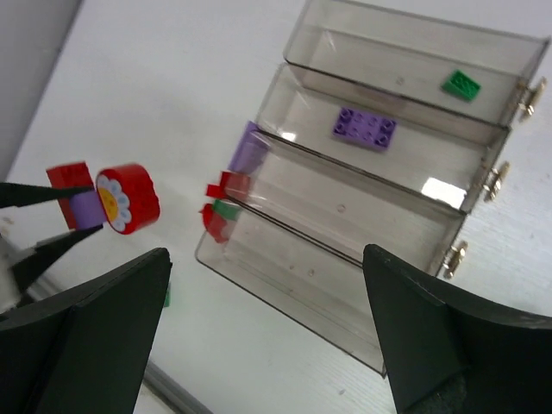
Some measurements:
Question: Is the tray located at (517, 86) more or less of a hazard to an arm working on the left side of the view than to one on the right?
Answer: less

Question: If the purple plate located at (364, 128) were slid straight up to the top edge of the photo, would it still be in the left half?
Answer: no

